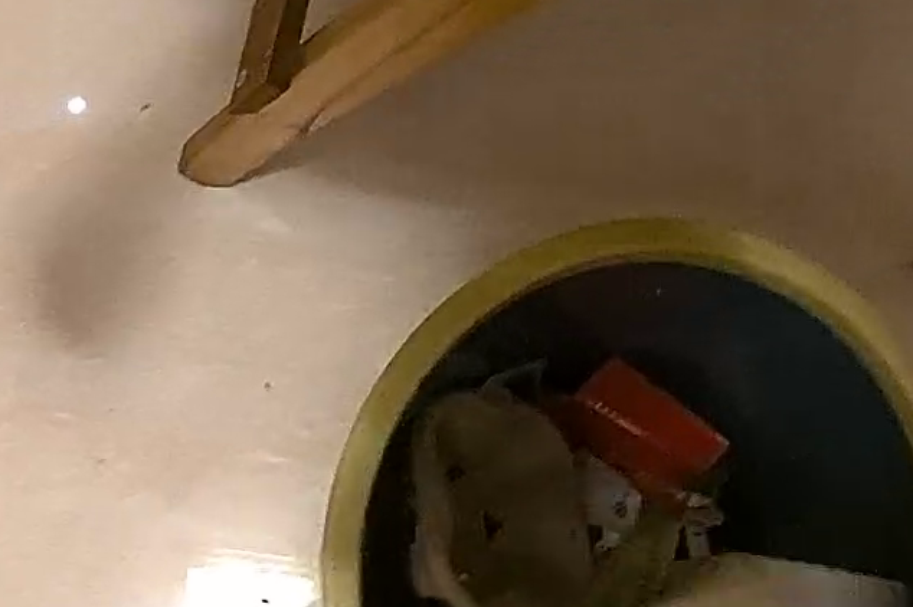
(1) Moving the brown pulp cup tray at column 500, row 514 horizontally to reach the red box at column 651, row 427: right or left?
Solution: right
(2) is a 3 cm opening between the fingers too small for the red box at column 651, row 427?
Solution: yes
